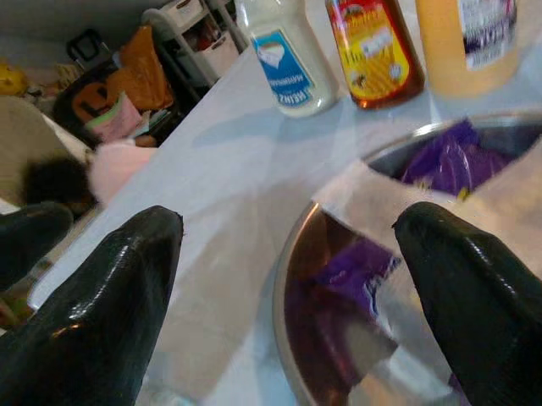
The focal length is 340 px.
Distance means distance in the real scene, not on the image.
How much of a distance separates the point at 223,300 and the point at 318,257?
0.07 metres

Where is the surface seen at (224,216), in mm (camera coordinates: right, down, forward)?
(-36, 13, 278)

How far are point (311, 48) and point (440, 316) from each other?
24.3cm

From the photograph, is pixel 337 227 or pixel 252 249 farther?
pixel 252 249

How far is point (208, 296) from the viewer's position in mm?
221

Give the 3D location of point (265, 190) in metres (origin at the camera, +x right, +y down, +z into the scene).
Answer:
(-0.003, -0.007, 0.274)

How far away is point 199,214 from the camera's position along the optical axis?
29.8 cm

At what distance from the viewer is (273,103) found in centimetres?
37.8

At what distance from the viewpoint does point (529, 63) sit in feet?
0.72

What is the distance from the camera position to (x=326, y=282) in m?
0.15

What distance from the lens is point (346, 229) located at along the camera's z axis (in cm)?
17.5

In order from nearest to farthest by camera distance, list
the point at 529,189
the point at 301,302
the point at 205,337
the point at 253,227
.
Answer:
the point at 529,189 → the point at 301,302 → the point at 205,337 → the point at 253,227

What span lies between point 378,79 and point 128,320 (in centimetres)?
23.4

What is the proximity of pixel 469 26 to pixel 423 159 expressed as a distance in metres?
0.09

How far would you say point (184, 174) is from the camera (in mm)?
370

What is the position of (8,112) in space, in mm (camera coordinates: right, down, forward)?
(-671, -227, 867)

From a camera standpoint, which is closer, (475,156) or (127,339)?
(127,339)

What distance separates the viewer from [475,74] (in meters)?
0.21

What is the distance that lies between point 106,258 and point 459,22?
21.6 centimetres

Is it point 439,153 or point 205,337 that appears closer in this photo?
point 439,153

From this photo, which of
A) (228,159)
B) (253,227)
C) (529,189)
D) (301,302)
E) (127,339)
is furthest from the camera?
(228,159)

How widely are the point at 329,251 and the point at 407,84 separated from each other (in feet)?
0.47

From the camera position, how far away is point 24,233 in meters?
0.14
